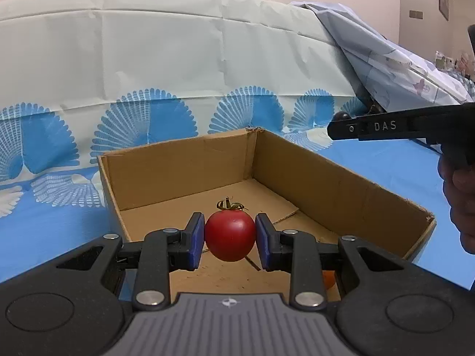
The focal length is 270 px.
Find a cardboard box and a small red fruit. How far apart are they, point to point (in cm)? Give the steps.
Cardboard box: at (155, 186), depth ≈ 41.5 cm
Small red fruit: at (230, 230), depth ≈ 13.4 cm
Gap in the image plane ≈ 12.0 cm
Depth gap = 41.5 − 13.4 = 28.1 cm
Straight-line distance = √(gap in the image plane² + depth gap²) = √(12.0² + 28.1²) = 30.6 cm
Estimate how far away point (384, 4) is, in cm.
139.1
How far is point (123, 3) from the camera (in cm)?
52.1
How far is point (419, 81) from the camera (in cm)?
79.3
